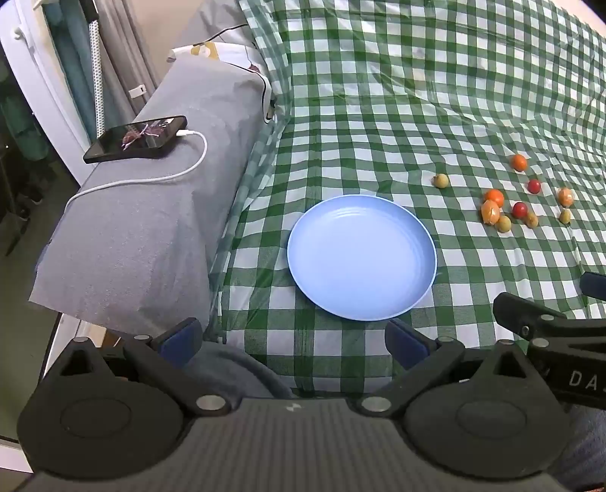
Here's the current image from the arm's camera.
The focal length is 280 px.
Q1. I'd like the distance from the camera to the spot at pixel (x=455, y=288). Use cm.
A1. 32.9 centimetres

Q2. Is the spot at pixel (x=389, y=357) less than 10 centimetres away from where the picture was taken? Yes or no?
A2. no

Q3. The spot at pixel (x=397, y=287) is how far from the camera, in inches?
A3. 13.2 inches

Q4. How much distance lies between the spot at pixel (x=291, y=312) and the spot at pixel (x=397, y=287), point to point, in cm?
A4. 13.5 centimetres

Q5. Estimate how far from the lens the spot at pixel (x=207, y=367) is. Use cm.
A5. 25.8 centimetres

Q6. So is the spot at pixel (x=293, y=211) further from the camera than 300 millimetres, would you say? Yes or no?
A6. yes

